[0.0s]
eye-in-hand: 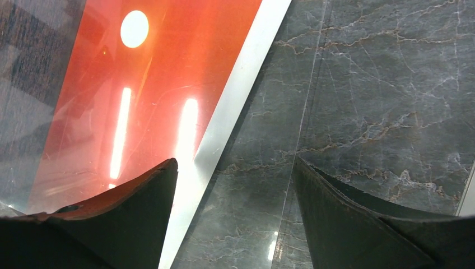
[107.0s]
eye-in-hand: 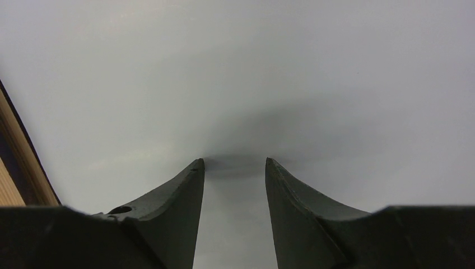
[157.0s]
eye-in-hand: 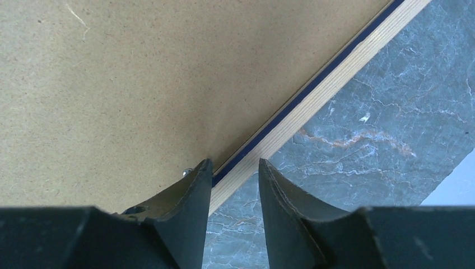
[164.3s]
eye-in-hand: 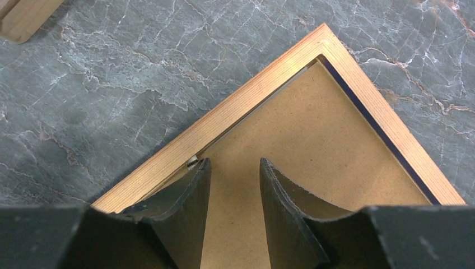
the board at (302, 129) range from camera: 0.16 m
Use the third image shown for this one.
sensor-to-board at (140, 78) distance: 0.12 m
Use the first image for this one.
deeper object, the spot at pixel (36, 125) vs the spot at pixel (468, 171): The spot at pixel (36, 125)
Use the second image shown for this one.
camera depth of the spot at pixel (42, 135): 0.14 m
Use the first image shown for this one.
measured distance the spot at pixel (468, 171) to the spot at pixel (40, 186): 0.31 m
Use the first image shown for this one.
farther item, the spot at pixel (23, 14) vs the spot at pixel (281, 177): The spot at pixel (23, 14)
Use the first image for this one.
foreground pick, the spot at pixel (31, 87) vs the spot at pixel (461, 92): The spot at pixel (461, 92)
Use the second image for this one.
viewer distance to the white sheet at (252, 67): 0.14 m
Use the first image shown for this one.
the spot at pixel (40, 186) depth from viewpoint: 0.21 m
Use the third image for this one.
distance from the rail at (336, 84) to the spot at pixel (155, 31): 0.12 m
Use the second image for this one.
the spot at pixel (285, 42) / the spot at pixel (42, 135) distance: 0.15 m
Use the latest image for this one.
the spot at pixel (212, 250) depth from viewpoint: 0.16 m
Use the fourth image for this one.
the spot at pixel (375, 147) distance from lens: 0.17 m
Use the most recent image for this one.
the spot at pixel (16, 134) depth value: 0.15 m
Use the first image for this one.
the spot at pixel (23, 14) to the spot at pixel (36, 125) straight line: 0.09 m
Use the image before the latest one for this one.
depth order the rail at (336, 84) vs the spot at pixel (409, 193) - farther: The spot at pixel (409, 193)
